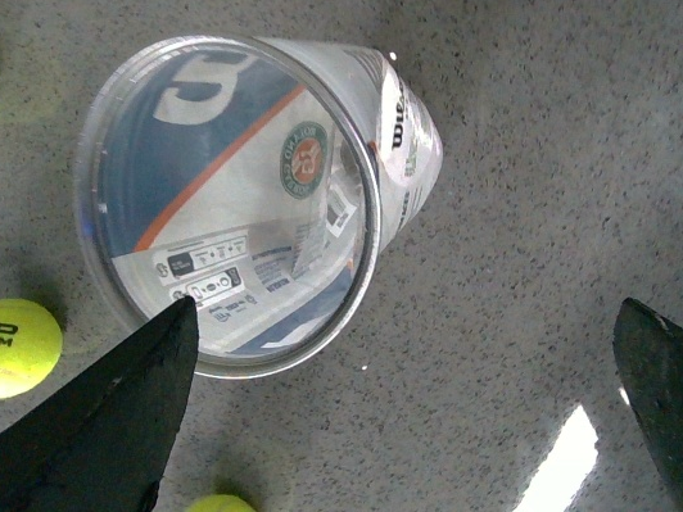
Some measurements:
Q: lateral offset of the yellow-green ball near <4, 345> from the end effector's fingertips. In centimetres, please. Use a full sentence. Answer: Seen from the wrist camera, the yellow-green ball near <4, 345> is offset from the fingertips by 23.3 centimeters to the left.
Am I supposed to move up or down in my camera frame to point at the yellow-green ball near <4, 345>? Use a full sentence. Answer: In the camera picture, the vertical way to aim at the yellow-green ball near <4, 345> is down.
